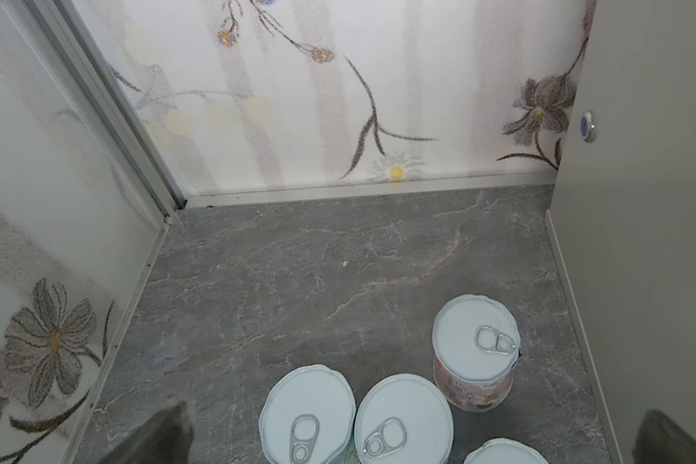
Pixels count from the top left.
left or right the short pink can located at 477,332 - right
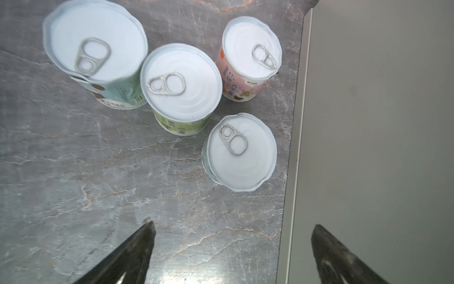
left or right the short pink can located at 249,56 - right
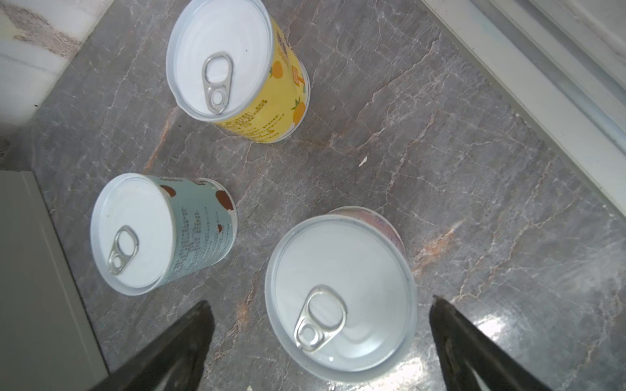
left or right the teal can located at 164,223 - left
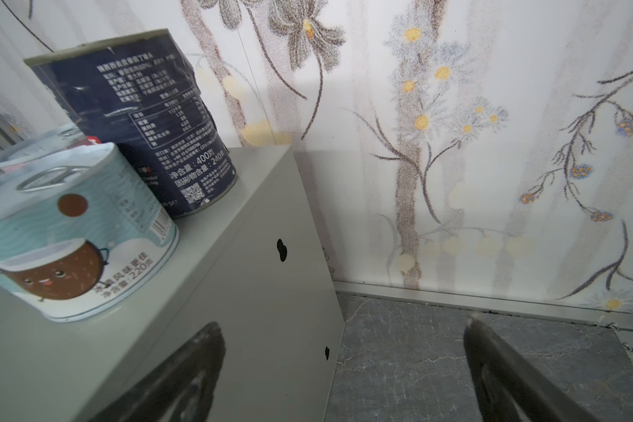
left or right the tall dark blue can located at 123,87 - left
